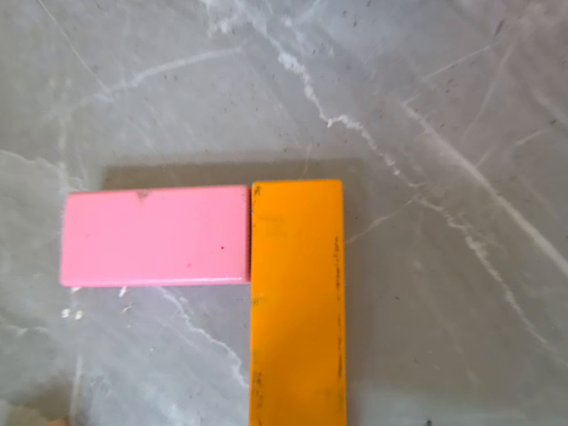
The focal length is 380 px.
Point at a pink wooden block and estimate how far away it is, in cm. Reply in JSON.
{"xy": [141, 237], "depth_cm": 11.9}
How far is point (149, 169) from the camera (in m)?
0.138
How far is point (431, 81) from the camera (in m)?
0.133
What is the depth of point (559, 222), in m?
0.122
